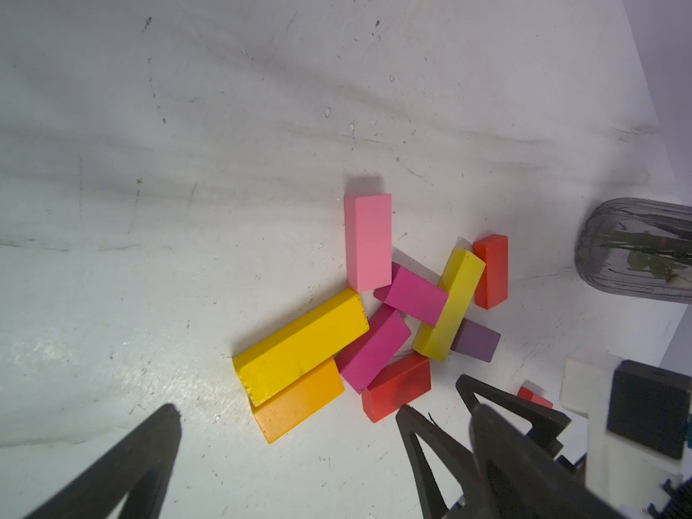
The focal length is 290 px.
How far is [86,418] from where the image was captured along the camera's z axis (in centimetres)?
14.6

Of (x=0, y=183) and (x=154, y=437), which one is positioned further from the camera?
(x=0, y=183)

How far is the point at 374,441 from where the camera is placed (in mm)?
255

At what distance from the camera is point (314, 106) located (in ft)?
0.563

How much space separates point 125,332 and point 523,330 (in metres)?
0.365

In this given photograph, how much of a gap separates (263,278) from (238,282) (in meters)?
0.015

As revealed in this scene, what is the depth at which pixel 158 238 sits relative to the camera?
14.6cm

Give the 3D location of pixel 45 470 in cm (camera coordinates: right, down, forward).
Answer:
(-15.5, 10.2, 14.1)

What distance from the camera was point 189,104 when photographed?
0.462ft

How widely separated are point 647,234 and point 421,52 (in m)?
0.299

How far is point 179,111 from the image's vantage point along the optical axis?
0.139 metres

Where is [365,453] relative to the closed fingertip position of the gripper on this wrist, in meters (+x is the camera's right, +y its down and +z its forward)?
(0.022, 0.106, 0.157)

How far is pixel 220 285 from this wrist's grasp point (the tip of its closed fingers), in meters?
0.103

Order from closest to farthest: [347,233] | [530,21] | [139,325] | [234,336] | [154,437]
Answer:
[154,437]
[139,325]
[234,336]
[347,233]
[530,21]

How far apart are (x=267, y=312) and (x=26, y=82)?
0.148 meters

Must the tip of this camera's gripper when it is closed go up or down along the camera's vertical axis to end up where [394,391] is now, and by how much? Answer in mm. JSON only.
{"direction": "down", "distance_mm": 48}

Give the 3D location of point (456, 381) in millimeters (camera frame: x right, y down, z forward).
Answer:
(107, 112, 295)

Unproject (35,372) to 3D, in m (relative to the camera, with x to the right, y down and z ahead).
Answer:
(-0.150, 0.051, 0.131)

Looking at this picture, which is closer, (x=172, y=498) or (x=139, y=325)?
(x=139, y=325)

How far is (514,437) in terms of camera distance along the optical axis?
0.080 meters

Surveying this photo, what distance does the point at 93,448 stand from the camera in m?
0.150

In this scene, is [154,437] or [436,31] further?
[436,31]

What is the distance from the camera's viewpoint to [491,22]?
0.224 m

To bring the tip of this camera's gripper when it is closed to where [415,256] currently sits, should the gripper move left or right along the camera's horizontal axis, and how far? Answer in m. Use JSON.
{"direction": "right", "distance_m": 0.060}

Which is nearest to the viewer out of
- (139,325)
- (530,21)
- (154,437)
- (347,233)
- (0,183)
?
(154,437)

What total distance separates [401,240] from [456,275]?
0.189ft

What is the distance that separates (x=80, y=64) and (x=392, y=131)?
168mm
